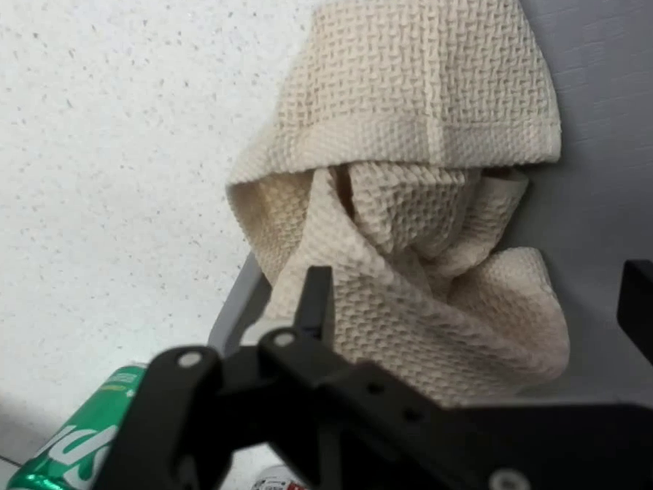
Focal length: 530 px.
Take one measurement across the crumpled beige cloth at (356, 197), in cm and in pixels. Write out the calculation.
Real span ≈ 13.5 cm
Edges: (229, 202), (525, 191)
Apparent span = √((525 − 229)² + (202 − 191)²) = 296 px
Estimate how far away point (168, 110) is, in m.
0.287
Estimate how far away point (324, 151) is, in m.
0.199
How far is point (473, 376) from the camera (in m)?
0.213
